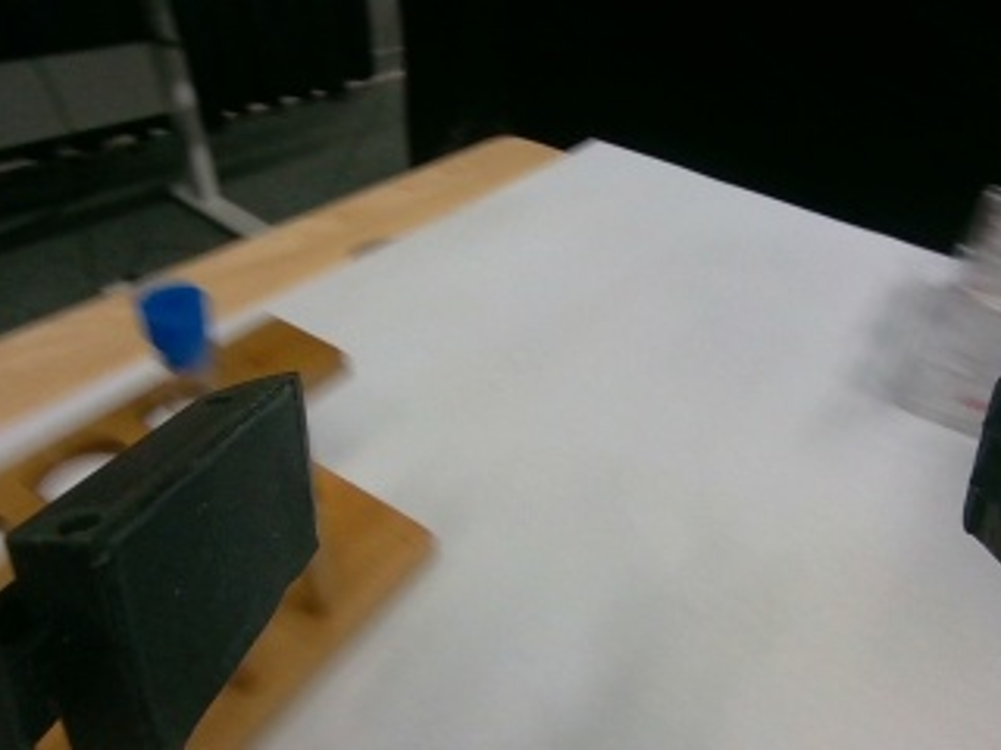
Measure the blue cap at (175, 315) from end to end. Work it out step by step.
Real size ≈ 2.1 cm
Opposite edges: (168, 287), (188, 366)
Size in the image = √((188 − 168)² + (366 − 287)²) = 81 px
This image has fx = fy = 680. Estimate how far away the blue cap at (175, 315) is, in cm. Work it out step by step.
Depth = focal length × real size ÷ size in the image = 680 × 2.1 ÷ 81 = 17.6 cm
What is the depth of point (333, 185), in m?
1.864
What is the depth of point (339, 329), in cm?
36.8
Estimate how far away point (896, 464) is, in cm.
32.8
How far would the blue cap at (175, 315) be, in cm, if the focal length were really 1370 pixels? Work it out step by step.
Depth = focal length × real size ÷ size in the image = 1370 × 2.1 ÷ 81 = 35.5 cm
